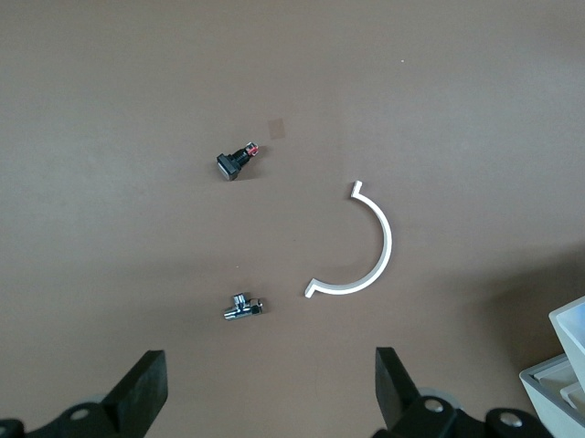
Q1. I want to know how far the spot at x=57, y=112 is from the camera. Measure in cm. Roughly is fine. Say it as you would aloud.
A1. Fifty-five centimetres

Q2. How much distance separates the camera from the spot at x=213, y=26? Measure in cm. Roughly is fine. Say it as you would aloud.
A2. Fifty-three centimetres

Q3. Say the depth of the spot at x=434, y=51. Measure in cm. Roughly is fine. Say it as you would aloud.
A3. Fifty-three centimetres

Q4. Tell me the distance between the spot at x=243, y=227 and the spot at x=213, y=26. Measure in cm. Roughly is fine. Say it as you would aloud.
A4. Thirty-one centimetres

Q5. Find the depth of the spot at x=319, y=325. Measure in cm. Roughly is fine. Say it as you would aloud.
A5. Fifty-seven centimetres

